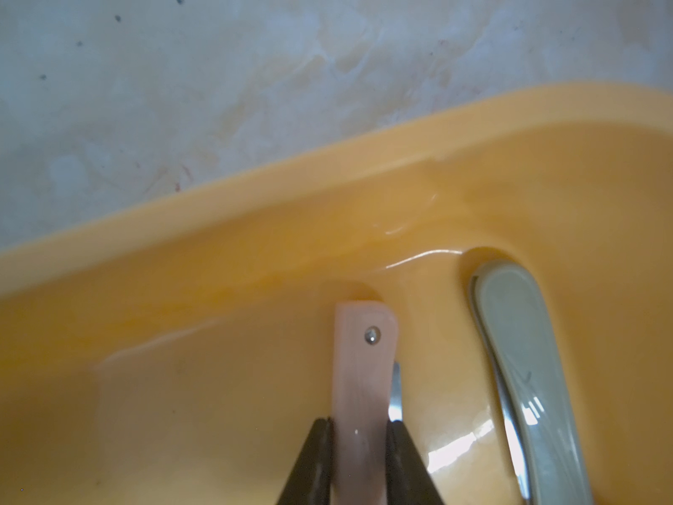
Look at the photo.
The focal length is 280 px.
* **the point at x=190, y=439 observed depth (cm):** 8.9
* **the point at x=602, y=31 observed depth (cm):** 9.8
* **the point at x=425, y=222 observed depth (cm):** 9.1
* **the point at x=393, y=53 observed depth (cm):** 9.7
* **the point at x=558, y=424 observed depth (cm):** 8.8
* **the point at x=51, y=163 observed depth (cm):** 9.7
